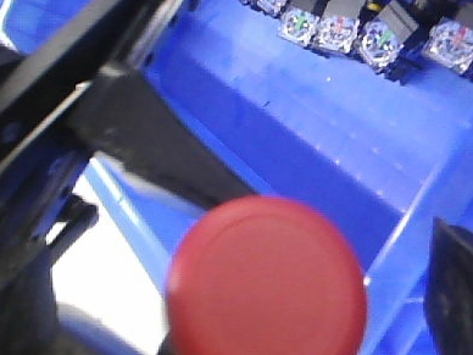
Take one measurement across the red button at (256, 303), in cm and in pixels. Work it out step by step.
True size ≈ 3.3 cm
Edges: (169, 315), (364, 290)
Size in the image = √((364 - 169)² + (315 - 290)²) = 197 px
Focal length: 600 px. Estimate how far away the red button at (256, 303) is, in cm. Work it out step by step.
Depth = focal length · true size / size in the image = 600 · 3.3 / 197 = 10.1 cm
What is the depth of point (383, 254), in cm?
18.2
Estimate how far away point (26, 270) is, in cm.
10.1
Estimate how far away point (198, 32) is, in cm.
57.4
